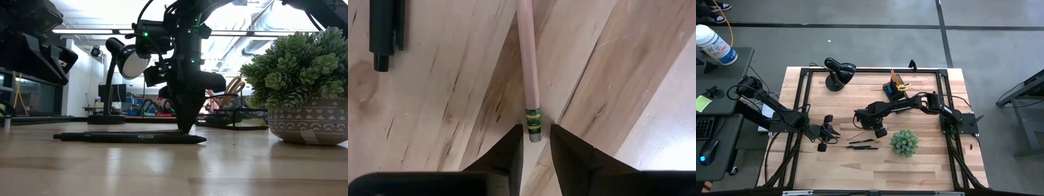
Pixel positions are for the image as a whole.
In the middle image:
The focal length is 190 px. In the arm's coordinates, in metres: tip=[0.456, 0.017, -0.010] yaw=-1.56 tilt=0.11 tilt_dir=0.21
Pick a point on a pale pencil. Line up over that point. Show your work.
Pale pencil: at (527, 59)
Spot straight below the gripper: (538, 130)
Gap right in the picture ≈ -0.008 m
Gap up in the picture ≈ 0.041 m
Picture right, in the arm's axes = (cos(yaw), sin(yaw)) = (cos(-1.56), sin(-1.56)) = (0.011, -1.000)
Picture up, in the arm's axes = (-sin(yaw), cos(yaw)) = (1.000, 0.011)
Move = gap right × picture right + gap up × picture up = -0.008 × (0.011, -1.000) + 0.041 × (1.000, 0.011) = (0.041, 0.008) m
Goal = tip + move = (0.456, 0.017) + (0.041, 0.008) = (0.497, 0.025) m
Distance to move = √(0.041² + 0.008²) = 0.042 m
Already lined up (within 0.02 m)? 0.042 ≥ 0.02, so no
